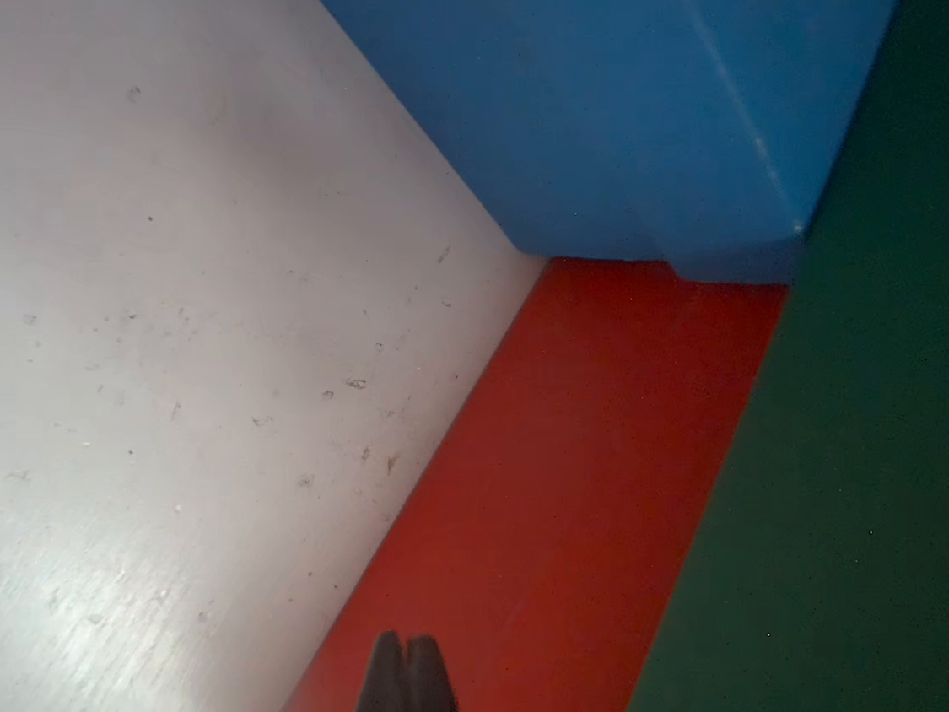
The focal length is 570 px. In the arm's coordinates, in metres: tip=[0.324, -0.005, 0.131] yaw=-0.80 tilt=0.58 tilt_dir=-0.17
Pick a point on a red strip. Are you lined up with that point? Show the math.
Red strip: at (531, 552)
Where the gripper would land: (240, 457)
Error right in the picture ≈ 0.068 m
Error up in the picture ≈ -0.017 m
Picture right, in the arm's axes = (cos(yaw), sin(yaw)) = (cos(-0.80), sin(-0.80)) = (0.697, -0.717)
Picture up, in the arm's axes = (-sin(yaw), cos(yaw)) = (0.717, 0.697)
Move = error right * picture right + error up * picture up = 0.068 * (0.697, -0.717) + (-0.017) * (0.717, 0.697) = (0.035, -0.061) m
New position = tip + move = (0.324, -0.005) + (0.035, -0.061) = (0.359, -0.066) m
Length of the move = sqrt(0.035^2 + (-0.061)^2) = 0.070 m
Lined up (within 0.02 m)? 0.070 >= 0.02, so no
